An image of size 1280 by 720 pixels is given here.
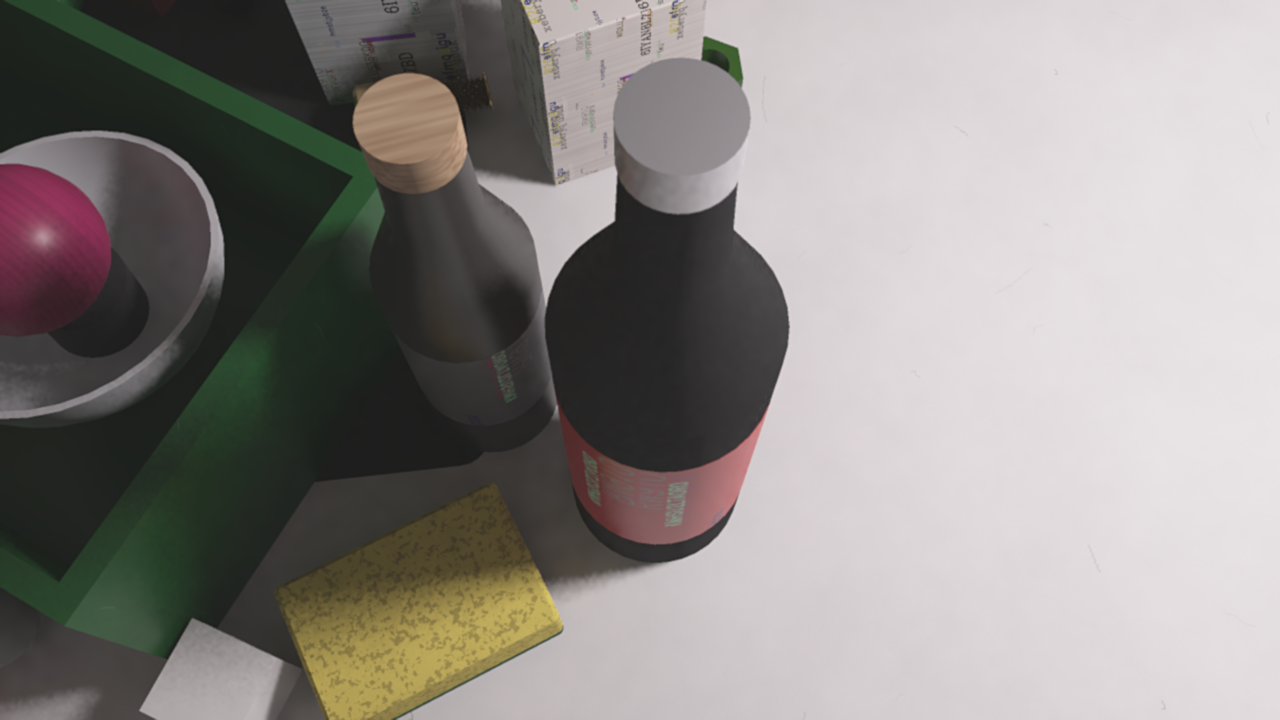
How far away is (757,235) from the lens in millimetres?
580

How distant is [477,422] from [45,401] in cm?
17.8

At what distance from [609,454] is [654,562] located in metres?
0.154

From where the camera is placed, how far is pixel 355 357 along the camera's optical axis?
1.662 feet

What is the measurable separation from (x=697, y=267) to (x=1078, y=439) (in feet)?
1.051

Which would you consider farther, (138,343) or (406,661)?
(138,343)

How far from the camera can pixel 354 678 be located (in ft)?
1.518

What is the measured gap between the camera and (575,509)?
1.736ft

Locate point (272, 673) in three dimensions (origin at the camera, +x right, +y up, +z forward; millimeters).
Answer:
(-148, -126, 468)

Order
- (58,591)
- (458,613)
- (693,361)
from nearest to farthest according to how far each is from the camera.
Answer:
(693,361) < (58,591) < (458,613)

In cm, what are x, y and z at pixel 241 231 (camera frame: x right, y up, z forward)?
(-19.6, 6.3, 57.3)

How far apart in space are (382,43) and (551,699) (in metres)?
0.316

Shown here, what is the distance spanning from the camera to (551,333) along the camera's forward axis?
1.160 ft

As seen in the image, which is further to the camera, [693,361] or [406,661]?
[406,661]

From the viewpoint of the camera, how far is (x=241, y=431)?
0.440 m

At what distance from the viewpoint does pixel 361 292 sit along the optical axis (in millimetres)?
481

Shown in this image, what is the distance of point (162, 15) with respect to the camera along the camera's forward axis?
619 mm
